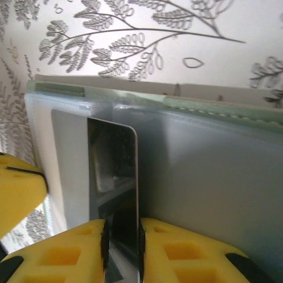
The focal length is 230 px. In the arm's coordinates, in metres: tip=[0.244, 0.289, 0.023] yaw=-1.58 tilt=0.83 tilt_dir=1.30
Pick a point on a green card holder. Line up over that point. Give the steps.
Green card holder: at (213, 111)
Spot straight below the gripper: (123, 229)
Error right in the image ≈ 0.030 m
Error up in the image ≈ 0.049 m
Image right, in the arm's axes = (cos(yaw), sin(yaw)) = (cos(-1.58), sin(-1.58)) = (-0.009, -1.000)
Image up, in the arm's axes = (-sin(yaw), cos(yaw)) = (1.000, -0.009)
Move = error right · image right + error up · image up = 0.030 · (-0.009, -1.000) + 0.049 · (1.000, -0.009) = (0.049, -0.030) m
Goal = tip + move = (0.244, 0.289) + (0.049, -0.030) = (0.293, 0.259) m
Distance to move = √(0.049² + (-0.030)²) = 0.057 m
Lined up already (within 0.02 m)? 0.057 ≥ 0.02, so no
